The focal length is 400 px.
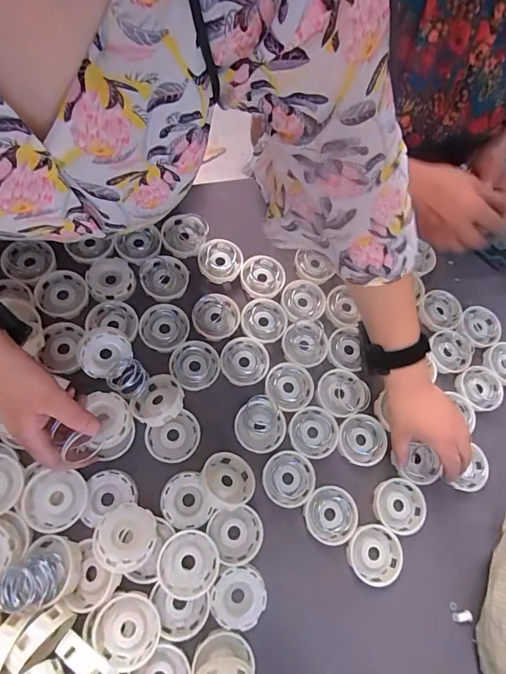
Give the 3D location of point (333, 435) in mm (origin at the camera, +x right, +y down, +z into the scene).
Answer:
(100, 123, 494)

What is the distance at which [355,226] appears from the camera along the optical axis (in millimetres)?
363

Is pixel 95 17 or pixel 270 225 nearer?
pixel 95 17

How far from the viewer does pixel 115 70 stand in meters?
0.22

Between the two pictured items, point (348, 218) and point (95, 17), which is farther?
point (348, 218)

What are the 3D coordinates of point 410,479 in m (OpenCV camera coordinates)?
(0.192, 0.174, 0.486)

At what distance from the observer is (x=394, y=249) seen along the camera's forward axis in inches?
14.58

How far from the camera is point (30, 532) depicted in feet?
1.32

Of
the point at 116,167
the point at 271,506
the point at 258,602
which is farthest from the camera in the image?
the point at 271,506

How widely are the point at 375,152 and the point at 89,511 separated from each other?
437mm

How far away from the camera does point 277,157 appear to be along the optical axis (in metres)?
0.38

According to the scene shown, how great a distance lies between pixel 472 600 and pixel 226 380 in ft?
1.25

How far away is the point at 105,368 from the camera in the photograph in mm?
465

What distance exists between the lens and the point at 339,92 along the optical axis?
26.5 cm

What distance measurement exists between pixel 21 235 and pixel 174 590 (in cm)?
36.1

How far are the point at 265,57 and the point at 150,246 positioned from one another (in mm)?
342

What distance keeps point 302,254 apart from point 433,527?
0.39 meters

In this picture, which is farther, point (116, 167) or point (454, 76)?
point (454, 76)

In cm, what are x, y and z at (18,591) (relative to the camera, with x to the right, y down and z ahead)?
(-21.5, 23.4, 36.5)

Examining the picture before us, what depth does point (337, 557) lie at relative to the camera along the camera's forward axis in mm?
465

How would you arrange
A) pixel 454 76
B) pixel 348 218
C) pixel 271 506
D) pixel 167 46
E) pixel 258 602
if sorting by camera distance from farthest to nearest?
pixel 454 76, pixel 271 506, pixel 258 602, pixel 348 218, pixel 167 46

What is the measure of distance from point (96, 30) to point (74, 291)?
0.34m

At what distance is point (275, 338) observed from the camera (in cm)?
53.5
